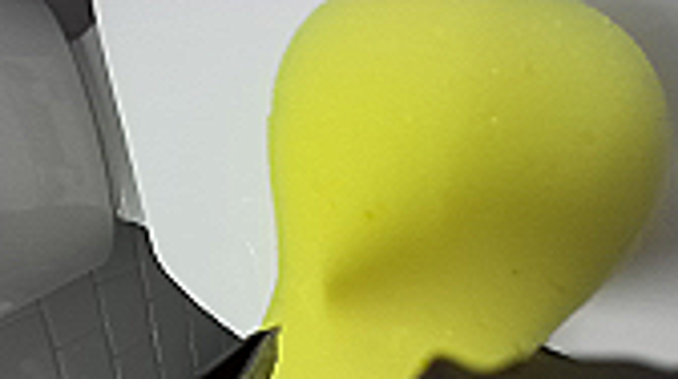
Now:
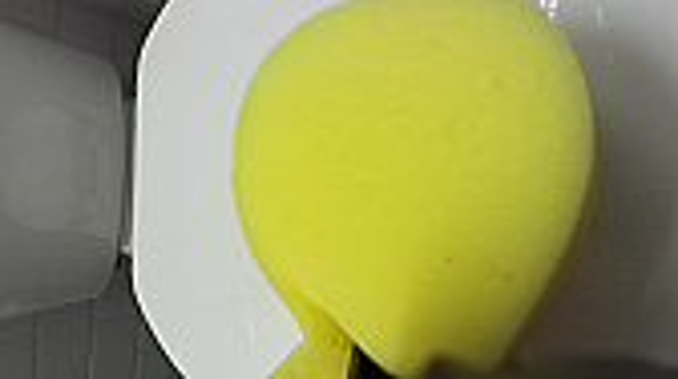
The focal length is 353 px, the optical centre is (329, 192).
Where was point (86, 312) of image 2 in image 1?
[85, 276]
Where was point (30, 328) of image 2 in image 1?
[32, 305]
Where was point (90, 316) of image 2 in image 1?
[91, 279]
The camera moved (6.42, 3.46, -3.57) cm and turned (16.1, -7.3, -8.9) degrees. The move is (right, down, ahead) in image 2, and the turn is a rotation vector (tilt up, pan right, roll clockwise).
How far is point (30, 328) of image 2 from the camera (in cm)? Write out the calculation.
In image 1: (32, 305)
Lens distortion: small
With the camera's turn undone = (32, 305) rotated by (-16.1, 7.3, 8.9) degrees = (53, 361)
Parallax in y = 361 − 328 = 33 px
Pixels from centre = 361 − 192 = 169 px
Depth = (focal length × move down − pixels from centre × move ahead) / parallax = (353 × 3.46 − 169 × (-3.57)) / 33 = (1221.38 − (-603.33)) / 33 = 1824.71 / 33 = 55.3 cm
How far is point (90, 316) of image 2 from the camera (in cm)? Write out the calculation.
In image 1: (91, 279)
Lens distortion: small
With the camera's turn undone = (91, 279) rotated by (-16.1, 7.3, 8.9) degrees = (114, 345)
Parallax in y = 345 − 316 = 29 px
Pixels from centre = 345 − 192 = 153 px
Depth = (focal length × move down − pixels from centre × move ahead) / parallax = (353 × 3.46 − 153 × (-3.57)) / 29 = (1221.38 − (-546.21)) / 29 = 1767.59 / 29 = 61.0 cm
